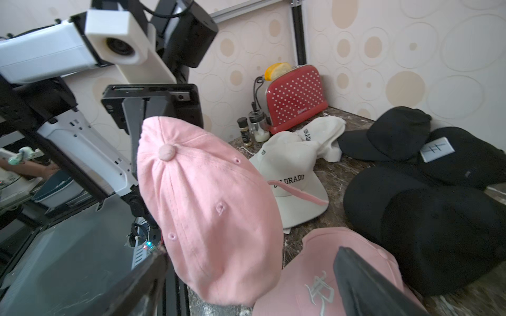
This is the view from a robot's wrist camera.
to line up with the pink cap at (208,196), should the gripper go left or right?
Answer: Left
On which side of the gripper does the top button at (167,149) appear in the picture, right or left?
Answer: Left
